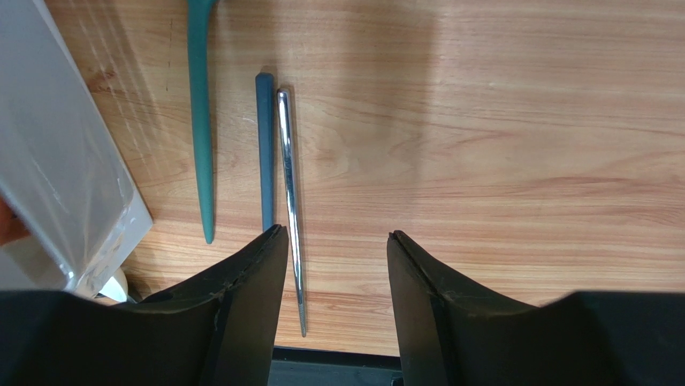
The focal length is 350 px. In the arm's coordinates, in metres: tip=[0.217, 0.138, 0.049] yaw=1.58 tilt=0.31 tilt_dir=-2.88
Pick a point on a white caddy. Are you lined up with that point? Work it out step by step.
White caddy: pixel (65, 177)
Where the gripper would land: (343, 186)
Gap right in the picture ≈ -0.082 m
Gap up in the picture ≈ 0.043 m
Picture right, in the arm's axes = (cos(yaw), sin(yaw)) = (cos(1.58), sin(1.58)) = (-0.009, 1.000)
Picture up, in the arm's axes = (-sin(yaw), cos(yaw)) = (-1.000, -0.009)
Move = gap right × picture right + gap up × picture up = -0.082 × (-0.009, 1.000) + 0.043 × (-1.000, -0.009) = (-0.042, -0.082) m
New position = tip + move = (0.217, 0.138) + (-0.042, -0.082) = (0.175, 0.056) m
Distance to move = √((-0.042)² + (-0.082)²) = 0.092 m
Lined up (within 0.02 m)? 0.092 ≥ 0.02, so no
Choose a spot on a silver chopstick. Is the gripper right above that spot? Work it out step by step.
Silver chopstick: pixel (291, 209)
Where the gripper would land: (343, 186)
Gap right in the picture ≈ -0.028 m
Gap up in the picture ≈ -0.017 m
Picture right, in the arm's axes = (cos(yaw), sin(yaw)) = (cos(1.58), sin(1.58)) = (-0.009, 1.000)
Picture up, in the arm's axes = (-sin(yaw), cos(yaw)) = (-1.000, -0.009)
Move = gap right × picture right + gap up × picture up = -0.028 × (-0.009, 1.000) + (-0.017) × (-1.000, -0.009) = (0.017, -0.028) m
New position = tip + move = (0.217, 0.138) + (0.017, -0.028) = (0.234, 0.110) m
Distance to move = √(0.017² + (-0.028)²) = 0.033 m
Lined up (within 0.02 m)? 0.033 ≥ 0.02, so no
